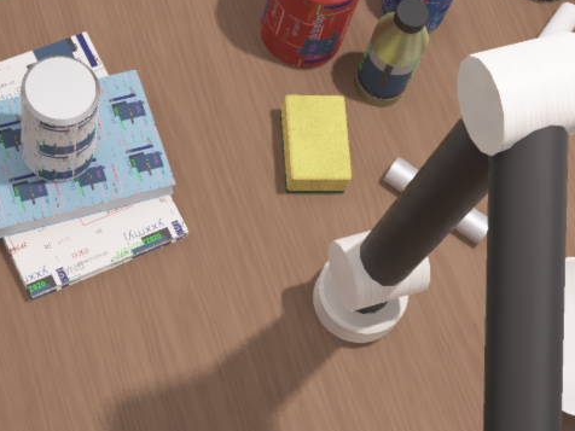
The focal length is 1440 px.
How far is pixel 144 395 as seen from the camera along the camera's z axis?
50.12 inches

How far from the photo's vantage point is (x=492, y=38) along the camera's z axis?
1.478 metres

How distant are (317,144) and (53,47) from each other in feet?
0.882

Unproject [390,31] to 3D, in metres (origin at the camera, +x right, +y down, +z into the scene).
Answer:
(0.095, -0.169, 1.324)

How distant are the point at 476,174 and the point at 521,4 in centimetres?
57.3

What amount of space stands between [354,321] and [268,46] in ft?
0.984

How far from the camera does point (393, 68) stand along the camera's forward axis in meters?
1.352

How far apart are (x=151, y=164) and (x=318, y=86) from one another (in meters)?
0.203

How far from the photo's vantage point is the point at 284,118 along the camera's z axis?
4.524 ft

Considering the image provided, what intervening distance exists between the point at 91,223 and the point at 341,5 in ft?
0.998

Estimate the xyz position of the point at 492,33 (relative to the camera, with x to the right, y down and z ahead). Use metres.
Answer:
(0.211, -0.188, 1.481)

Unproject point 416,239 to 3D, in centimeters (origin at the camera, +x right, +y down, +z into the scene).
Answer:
(9.9, 1.9, 111.1)

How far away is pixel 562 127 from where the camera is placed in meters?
0.885

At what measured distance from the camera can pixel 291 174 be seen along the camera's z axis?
1342mm

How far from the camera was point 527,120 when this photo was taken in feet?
2.854

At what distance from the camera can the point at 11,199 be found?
1285mm

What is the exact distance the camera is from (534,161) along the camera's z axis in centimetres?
87.8
